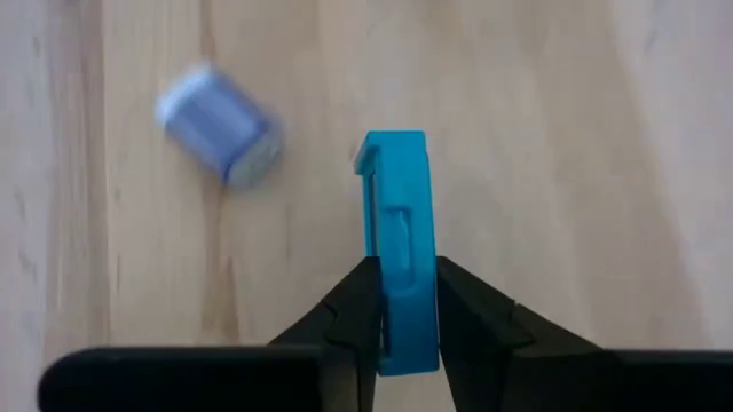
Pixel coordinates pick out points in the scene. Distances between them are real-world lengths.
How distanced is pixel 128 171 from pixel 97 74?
4.5 cm

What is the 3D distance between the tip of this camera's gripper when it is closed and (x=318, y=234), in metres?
0.049

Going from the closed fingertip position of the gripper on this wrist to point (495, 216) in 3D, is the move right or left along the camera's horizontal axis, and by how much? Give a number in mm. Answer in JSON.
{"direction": "right", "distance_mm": 42}

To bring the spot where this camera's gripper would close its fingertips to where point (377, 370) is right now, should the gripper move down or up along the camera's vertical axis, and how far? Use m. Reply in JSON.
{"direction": "down", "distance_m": 0.020}

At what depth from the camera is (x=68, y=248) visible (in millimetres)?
140

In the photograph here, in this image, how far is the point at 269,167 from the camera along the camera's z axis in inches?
5.91

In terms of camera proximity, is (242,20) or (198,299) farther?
(242,20)

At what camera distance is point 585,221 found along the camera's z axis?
0.154 m

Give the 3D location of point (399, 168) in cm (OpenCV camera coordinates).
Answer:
(0.8, -1.0, 9.7)

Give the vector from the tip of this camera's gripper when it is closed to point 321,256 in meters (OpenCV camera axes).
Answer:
(-0.029, 0.000, 0.036)

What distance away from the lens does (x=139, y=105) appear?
152mm

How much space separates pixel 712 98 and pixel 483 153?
0.112 metres

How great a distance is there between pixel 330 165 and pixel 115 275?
92mm

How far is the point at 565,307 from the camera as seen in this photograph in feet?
0.481

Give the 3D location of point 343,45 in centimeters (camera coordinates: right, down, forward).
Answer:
(-1.1, -7.2, 16.2)

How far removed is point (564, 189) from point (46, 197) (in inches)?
8.19

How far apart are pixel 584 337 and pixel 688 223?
6.8 centimetres

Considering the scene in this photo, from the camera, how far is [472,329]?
2.85 inches

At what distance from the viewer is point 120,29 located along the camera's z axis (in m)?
0.157

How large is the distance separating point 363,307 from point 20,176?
15.6 centimetres

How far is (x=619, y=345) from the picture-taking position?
14.5 cm

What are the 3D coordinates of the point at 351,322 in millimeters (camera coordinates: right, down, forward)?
(-3, 20, 67)

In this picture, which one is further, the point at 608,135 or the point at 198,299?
the point at 608,135

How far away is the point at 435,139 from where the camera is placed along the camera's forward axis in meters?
0.157
